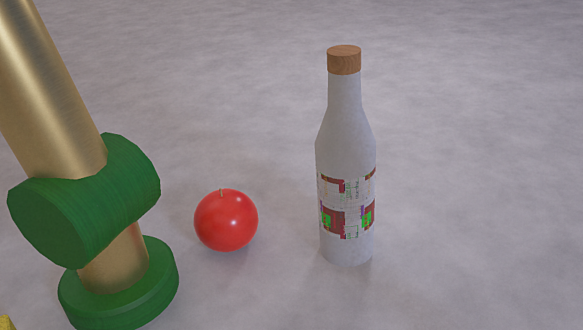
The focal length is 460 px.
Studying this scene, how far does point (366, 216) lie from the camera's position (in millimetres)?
474

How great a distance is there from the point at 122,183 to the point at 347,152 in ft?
0.666

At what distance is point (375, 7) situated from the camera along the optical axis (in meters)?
1.401

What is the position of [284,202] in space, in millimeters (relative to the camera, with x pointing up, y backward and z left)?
(-49, -609, 9)

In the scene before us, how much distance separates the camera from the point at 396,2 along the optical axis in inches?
56.30

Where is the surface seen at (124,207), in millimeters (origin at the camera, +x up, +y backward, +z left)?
(-38, -409, 147)

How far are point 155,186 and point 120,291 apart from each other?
0.109m

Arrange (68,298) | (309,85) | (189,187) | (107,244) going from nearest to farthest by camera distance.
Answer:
(107,244), (68,298), (189,187), (309,85)

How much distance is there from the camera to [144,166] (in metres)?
0.429

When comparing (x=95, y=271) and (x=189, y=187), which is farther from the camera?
(x=189, y=187)

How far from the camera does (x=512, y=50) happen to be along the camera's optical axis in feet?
3.319

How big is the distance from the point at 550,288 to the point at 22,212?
49.5 cm

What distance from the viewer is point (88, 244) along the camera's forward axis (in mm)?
380

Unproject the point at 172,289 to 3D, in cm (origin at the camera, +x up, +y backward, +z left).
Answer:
(-12.8, -47.6, 12.2)

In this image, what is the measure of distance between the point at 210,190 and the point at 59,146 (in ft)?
0.940

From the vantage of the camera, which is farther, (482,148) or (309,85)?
(309,85)

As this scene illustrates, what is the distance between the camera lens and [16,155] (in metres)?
0.380

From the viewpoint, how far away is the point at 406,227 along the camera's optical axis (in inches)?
21.65

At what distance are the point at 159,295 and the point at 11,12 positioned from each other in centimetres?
27.7

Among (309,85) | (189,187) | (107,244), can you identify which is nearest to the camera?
(107,244)

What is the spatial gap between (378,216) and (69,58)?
0.990m

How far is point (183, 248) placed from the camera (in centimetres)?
54.7
